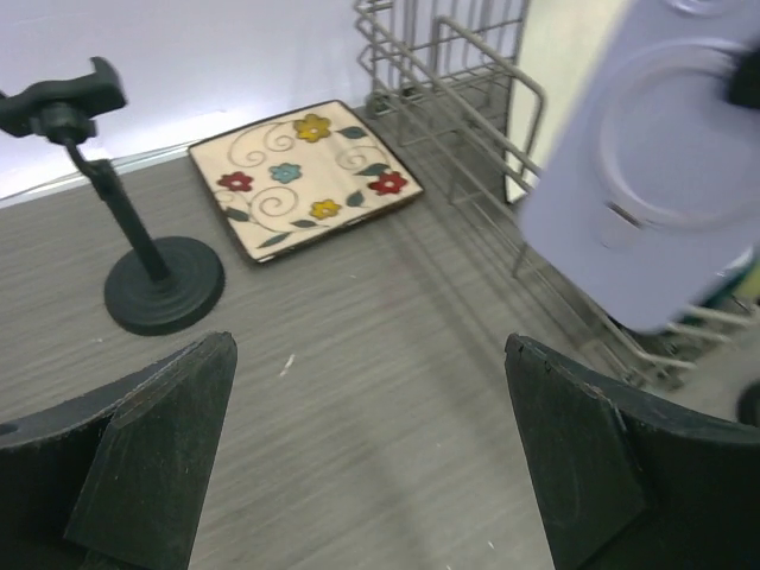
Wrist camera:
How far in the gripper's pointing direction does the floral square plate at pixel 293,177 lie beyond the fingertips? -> The approach-axis offset between the TCP and the floral square plate is 36.3 cm.
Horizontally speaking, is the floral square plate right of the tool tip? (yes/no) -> No.
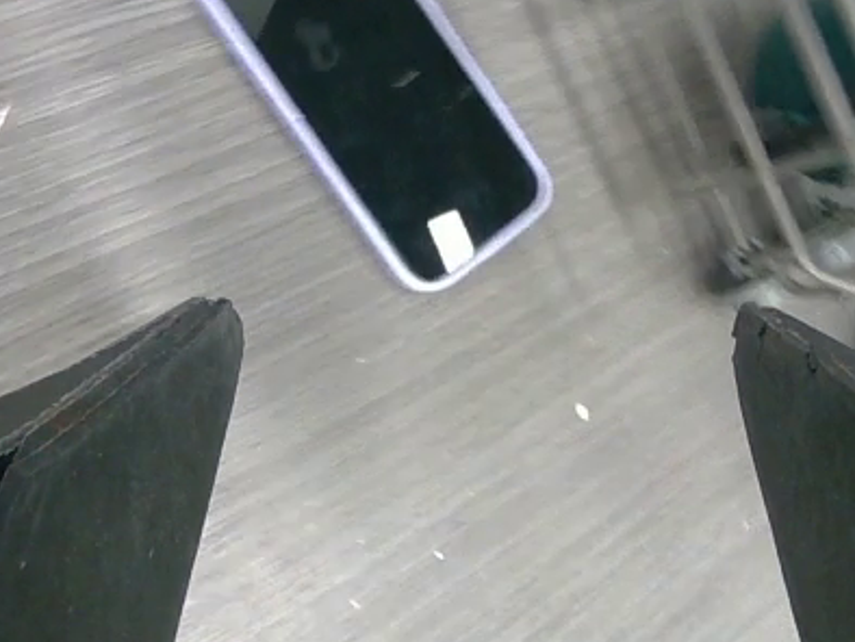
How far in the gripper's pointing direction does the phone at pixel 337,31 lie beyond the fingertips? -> The approach-axis offset between the TCP and the phone is 18.1 cm.
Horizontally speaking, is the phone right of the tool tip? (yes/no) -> No.
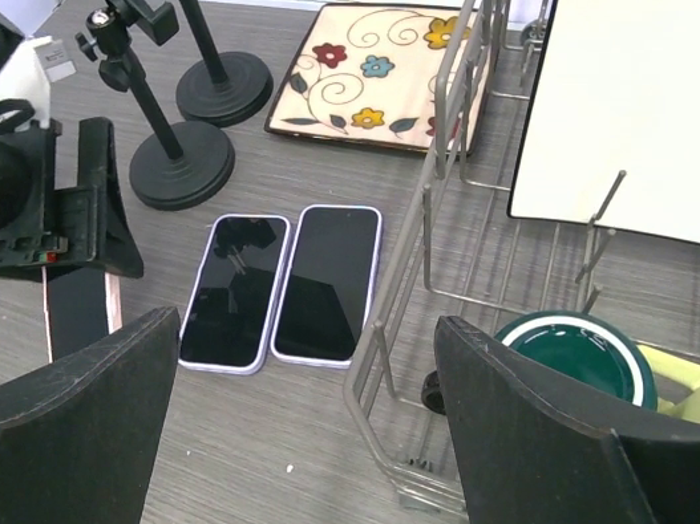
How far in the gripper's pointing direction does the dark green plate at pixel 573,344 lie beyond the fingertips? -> The approach-axis offset between the TCP and the dark green plate at pixel 573,344 is 5.6 cm.
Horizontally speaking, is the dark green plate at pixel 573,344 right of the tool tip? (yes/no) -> Yes.
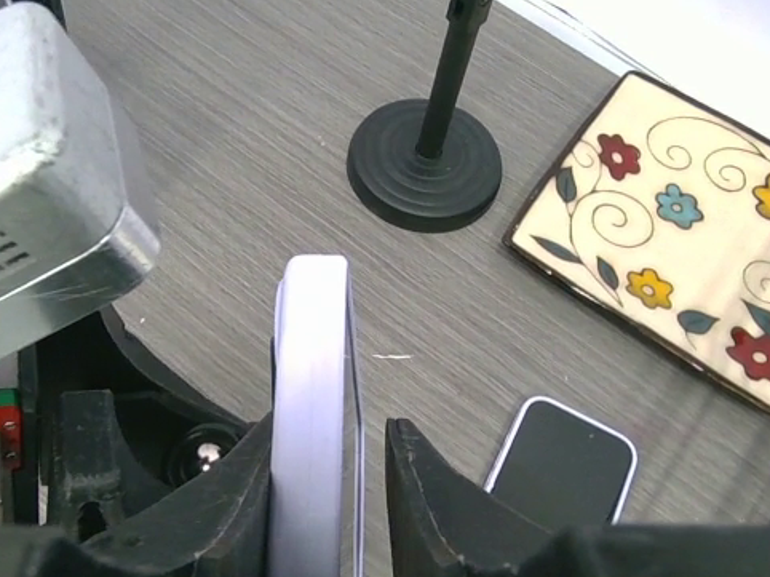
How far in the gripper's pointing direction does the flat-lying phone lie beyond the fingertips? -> The approach-axis offset between the TCP and the flat-lying phone is 10.4 cm.
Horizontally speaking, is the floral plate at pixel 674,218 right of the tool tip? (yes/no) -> Yes.
